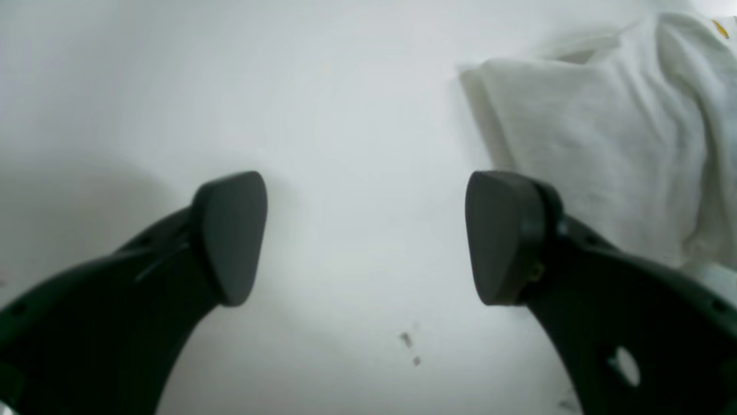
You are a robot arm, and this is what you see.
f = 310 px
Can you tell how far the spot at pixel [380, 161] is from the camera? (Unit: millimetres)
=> 235 mm.
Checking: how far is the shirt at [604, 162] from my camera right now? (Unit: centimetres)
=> 20.5 cm.
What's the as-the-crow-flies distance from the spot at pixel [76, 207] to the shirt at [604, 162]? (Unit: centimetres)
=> 35.1 cm.
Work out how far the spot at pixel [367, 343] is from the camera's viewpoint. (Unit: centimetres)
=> 21.3 cm.
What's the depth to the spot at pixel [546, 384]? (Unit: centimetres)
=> 22.2 cm.
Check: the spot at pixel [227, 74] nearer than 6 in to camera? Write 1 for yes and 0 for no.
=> 0
